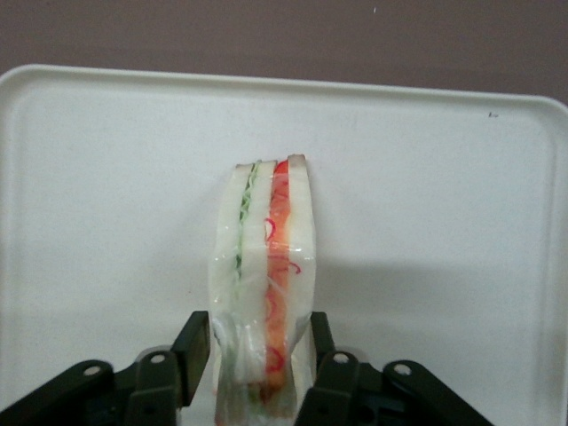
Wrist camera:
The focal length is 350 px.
[request] distance camera the sandwich near [266, 257]
In mm, please.
[reply] Approx. 152 millimeters.
[request] distance camera the tray near [106, 177]
In mm, please.
[reply] Approx. 221 millimeters.
[request] Relative to where the hand is now, is the tray near [106, 177] left or right?
[reply] Left.
[request] What's the left-right separation from the fingertips to the sandwich near [266, 257] in mm?
[reply] 3 millimeters right.
[request] How much higher or lower than the tool line is the sandwich near [266, 257], as seen by the wrist camera in mm?
[reply] 36 millimeters up.
